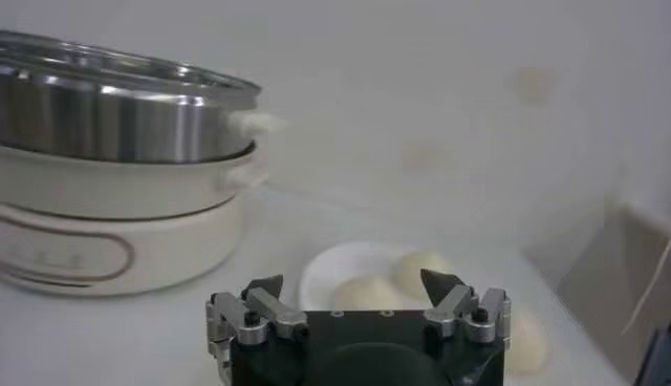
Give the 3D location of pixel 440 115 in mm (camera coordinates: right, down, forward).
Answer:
(186, -151, 623)

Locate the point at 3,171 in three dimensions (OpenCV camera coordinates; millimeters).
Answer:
(-270, -23, 276)

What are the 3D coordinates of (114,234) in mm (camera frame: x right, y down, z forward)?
(-199, 31, 305)

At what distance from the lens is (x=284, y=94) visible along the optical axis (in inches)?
26.24

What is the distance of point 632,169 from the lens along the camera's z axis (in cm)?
60.3

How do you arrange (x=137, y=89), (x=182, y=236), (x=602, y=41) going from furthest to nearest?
(x=602, y=41) → (x=182, y=236) → (x=137, y=89)

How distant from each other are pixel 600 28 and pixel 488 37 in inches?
6.82

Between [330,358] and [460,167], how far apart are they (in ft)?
1.877

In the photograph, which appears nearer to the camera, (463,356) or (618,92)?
(463,356)

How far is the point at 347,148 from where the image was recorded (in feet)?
2.177

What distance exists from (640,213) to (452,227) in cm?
33.1

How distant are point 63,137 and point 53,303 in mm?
161

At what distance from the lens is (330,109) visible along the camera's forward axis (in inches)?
25.68

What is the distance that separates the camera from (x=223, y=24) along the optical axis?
659mm

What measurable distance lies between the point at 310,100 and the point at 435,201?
30.8cm

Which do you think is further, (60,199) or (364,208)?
(364,208)

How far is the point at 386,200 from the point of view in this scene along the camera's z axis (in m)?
0.679

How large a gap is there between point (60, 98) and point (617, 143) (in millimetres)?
771

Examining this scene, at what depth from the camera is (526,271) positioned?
65.3 centimetres

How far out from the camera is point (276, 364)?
0.431ft

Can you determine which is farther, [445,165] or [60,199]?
[445,165]

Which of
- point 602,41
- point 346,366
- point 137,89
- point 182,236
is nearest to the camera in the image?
point 346,366

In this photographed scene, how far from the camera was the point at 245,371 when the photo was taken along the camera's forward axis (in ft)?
0.436
